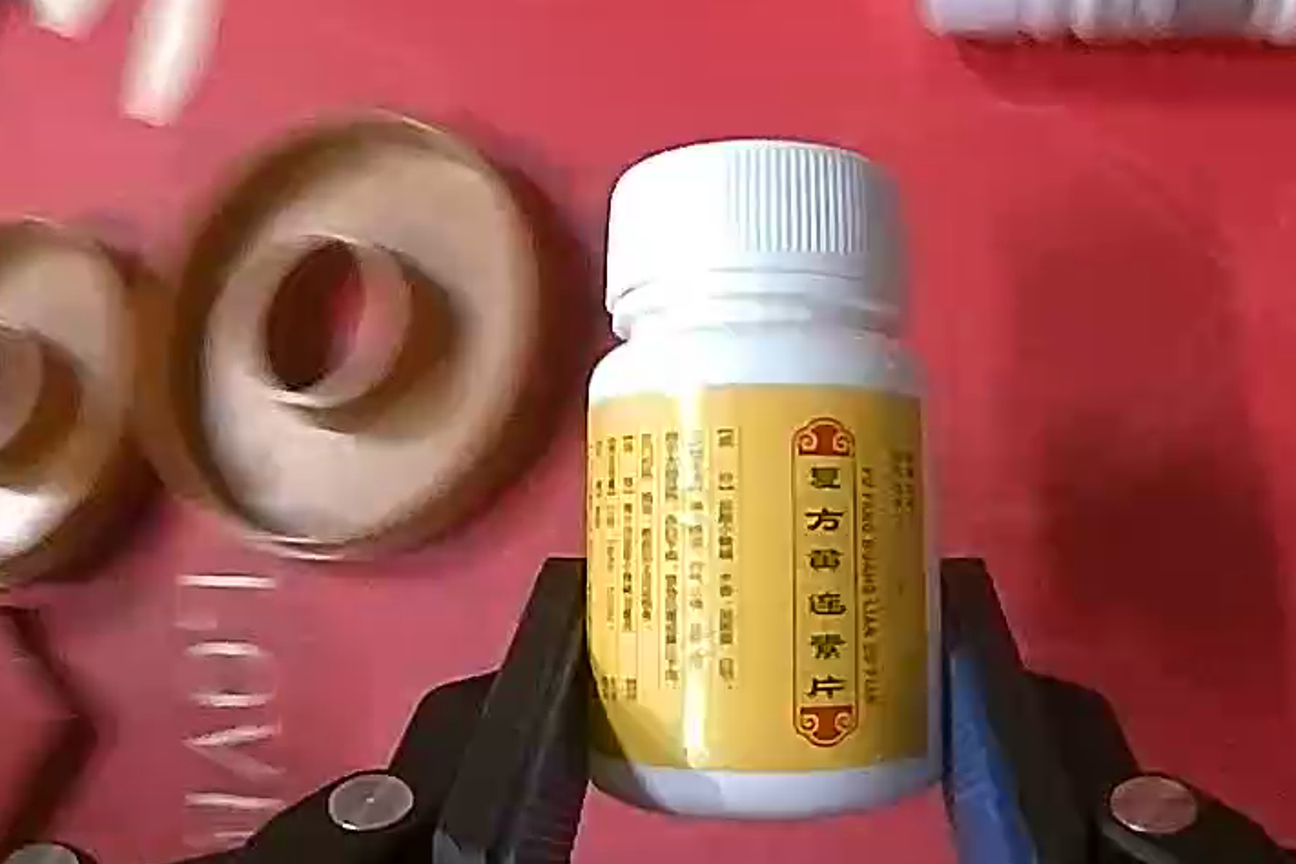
1. Would you mind estimating how wide the white pill bottle is?
(1) 10 millimetres
(2) 17 millimetres
(3) 55 millimetres
(4) 31 millimetres
(4) 31 millimetres
2. Please estimate the real-world length of the white pill bottle, taking its longest visible dimension.
(1) 119 millimetres
(2) 61 millimetres
(3) 31 millimetres
(4) 233 millimetres
(2) 61 millimetres
